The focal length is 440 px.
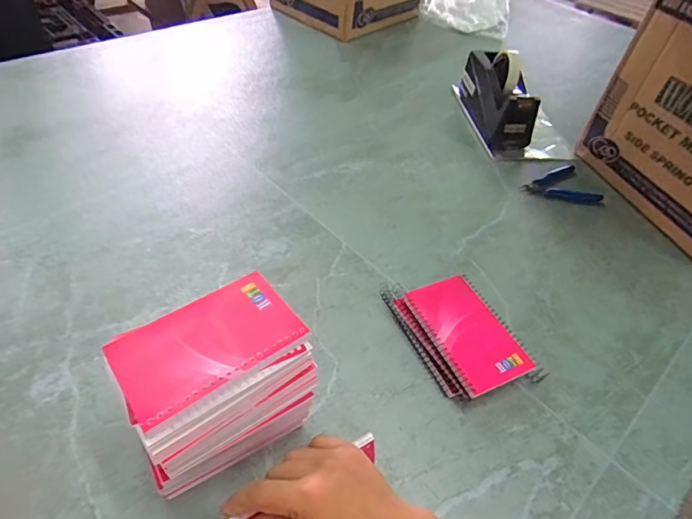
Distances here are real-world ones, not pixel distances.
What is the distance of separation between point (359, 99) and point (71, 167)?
52.2 cm

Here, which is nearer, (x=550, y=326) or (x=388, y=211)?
(x=550, y=326)

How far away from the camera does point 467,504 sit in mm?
395

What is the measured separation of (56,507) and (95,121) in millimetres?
634

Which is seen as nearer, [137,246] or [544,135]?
[137,246]

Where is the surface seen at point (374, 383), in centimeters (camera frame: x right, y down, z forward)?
(3.0, 13.1, 46.7)

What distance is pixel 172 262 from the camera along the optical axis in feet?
1.832

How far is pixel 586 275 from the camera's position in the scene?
1.951ft

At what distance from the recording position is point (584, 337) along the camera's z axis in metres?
0.530

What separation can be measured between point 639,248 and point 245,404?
1.941ft

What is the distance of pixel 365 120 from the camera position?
83.5cm

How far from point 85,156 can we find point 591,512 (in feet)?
2.624

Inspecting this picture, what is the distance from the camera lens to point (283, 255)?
581 millimetres

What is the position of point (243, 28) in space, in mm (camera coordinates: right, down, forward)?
(-258, -584, 1123)

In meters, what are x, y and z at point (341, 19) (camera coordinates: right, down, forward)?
(-0.012, -0.580, 1.076)

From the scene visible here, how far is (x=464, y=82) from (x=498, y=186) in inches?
10.91

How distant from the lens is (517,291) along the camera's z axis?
0.570 m

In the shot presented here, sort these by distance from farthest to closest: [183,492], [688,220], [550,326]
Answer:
[688,220]
[550,326]
[183,492]

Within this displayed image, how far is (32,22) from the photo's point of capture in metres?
1.493

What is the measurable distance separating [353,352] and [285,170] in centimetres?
34.4

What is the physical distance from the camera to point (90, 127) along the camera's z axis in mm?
764

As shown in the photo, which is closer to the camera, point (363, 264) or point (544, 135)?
point (363, 264)

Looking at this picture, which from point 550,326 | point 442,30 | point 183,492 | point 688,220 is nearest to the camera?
point 183,492
